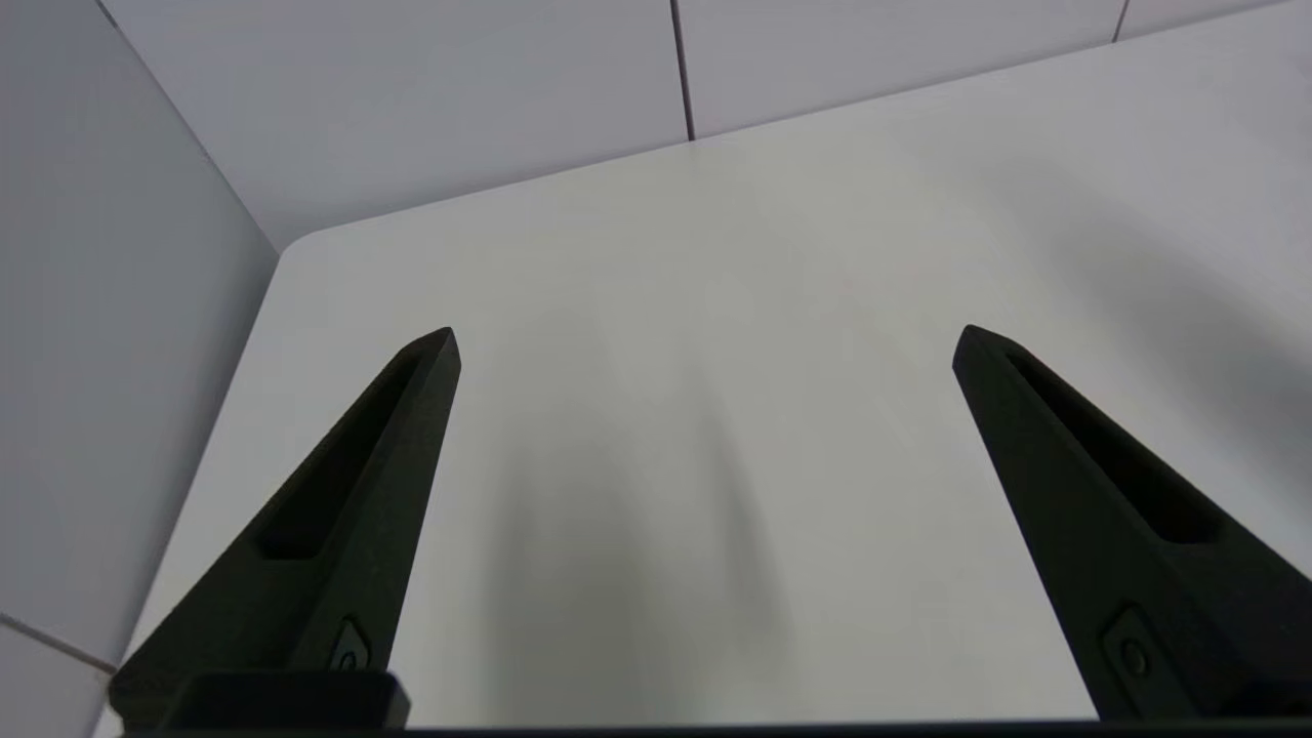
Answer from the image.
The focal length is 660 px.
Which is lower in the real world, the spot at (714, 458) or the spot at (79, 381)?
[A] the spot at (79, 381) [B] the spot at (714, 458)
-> B
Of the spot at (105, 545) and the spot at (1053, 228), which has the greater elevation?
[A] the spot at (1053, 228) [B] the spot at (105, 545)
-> B
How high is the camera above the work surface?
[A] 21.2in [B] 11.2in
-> B
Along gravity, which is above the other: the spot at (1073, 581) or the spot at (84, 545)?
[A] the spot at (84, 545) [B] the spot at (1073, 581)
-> B
